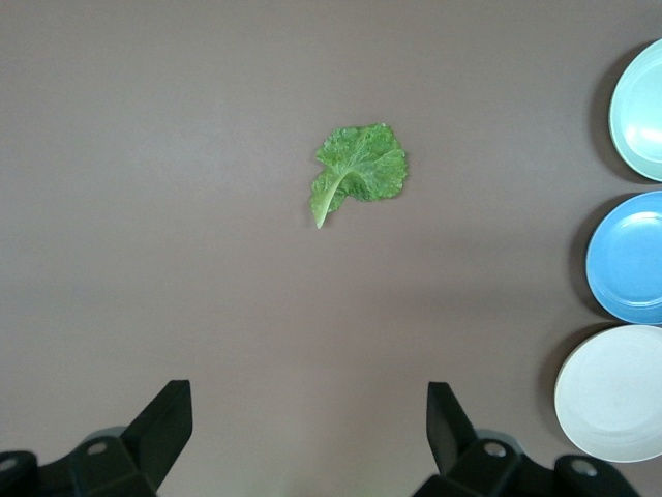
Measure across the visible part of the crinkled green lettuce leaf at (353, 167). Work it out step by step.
Real span ≈ 13.9 cm
Edge pixels: (312, 185), (400, 147)
Span in the image = √((400 − 312)² + (185 − 147)²) = 96 px
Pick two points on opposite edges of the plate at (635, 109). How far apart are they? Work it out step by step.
Real span ≈ 14.8 cm
Edge pixels: (635, 58), (635, 170)
Span in the image = 170 − 58 = 112 px
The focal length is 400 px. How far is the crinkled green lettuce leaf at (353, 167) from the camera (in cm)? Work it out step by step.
Depth = focal length × real span ÷ span in the image = 400 × 13.9 ÷ 96 = 57.9 cm
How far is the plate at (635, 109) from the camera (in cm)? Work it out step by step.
Depth = focal length × real span ÷ span in the image = 400 × 14.8 ÷ 112 = 52.9 cm
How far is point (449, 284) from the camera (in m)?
0.614
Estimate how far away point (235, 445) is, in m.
0.669
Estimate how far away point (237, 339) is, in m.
0.640
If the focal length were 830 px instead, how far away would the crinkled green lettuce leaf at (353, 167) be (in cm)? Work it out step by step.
Depth = focal length × real span ÷ span in the image = 830 × 13.9 ÷ 96 = 120.2 cm
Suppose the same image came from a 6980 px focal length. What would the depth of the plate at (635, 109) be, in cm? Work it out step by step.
Depth = focal length × real span ÷ span in the image = 6980 × 14.8 ÷ 112 = 922.4 cm
